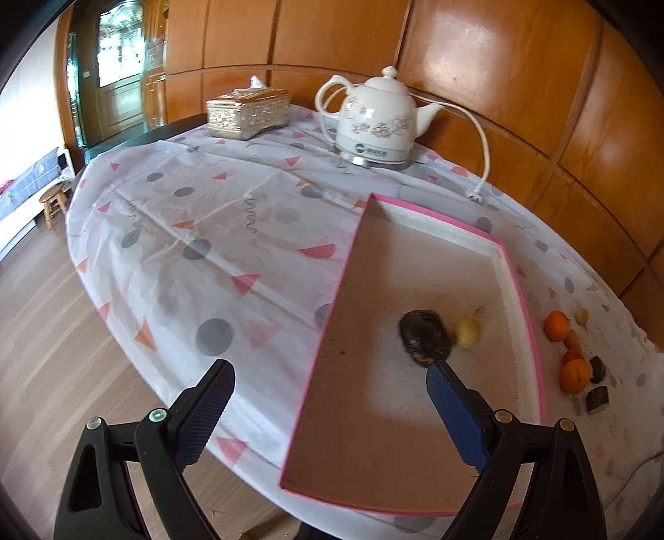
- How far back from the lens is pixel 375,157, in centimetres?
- Approximately 41.1 cm
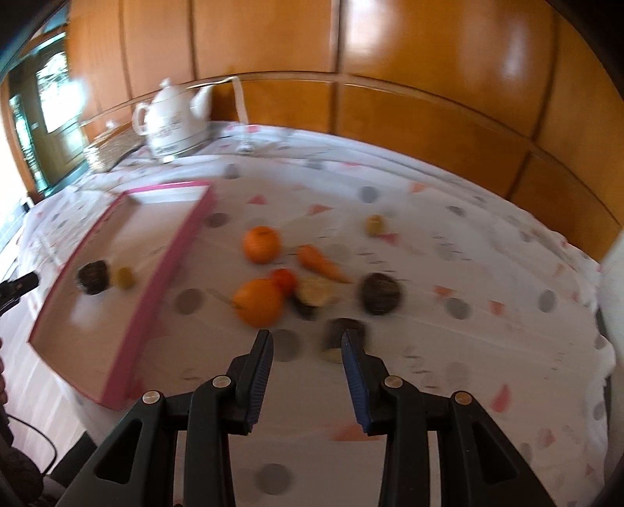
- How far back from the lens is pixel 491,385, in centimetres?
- Approximately 17.0 cm
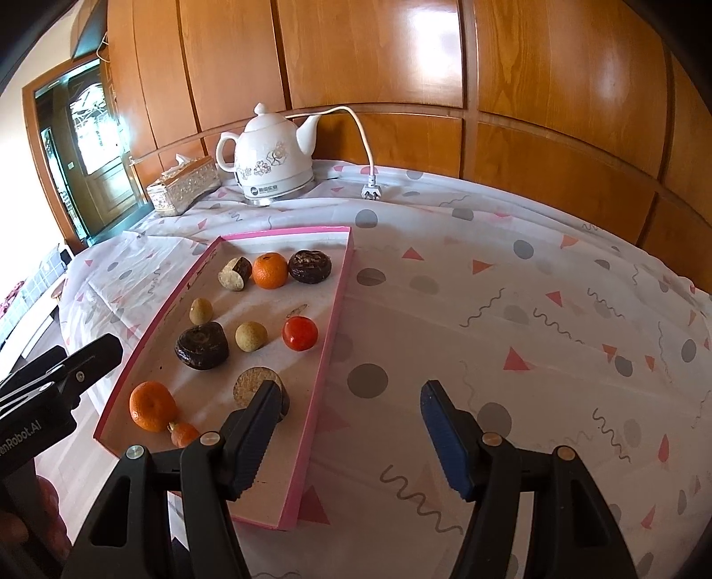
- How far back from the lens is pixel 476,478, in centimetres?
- Approximately 6.0 cm
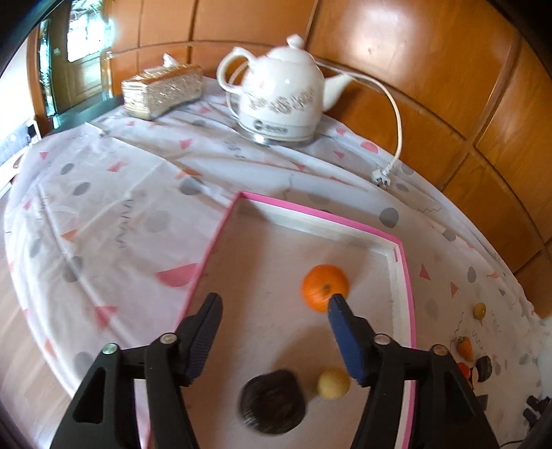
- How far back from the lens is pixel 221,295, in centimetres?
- Approximately 16.9 cm
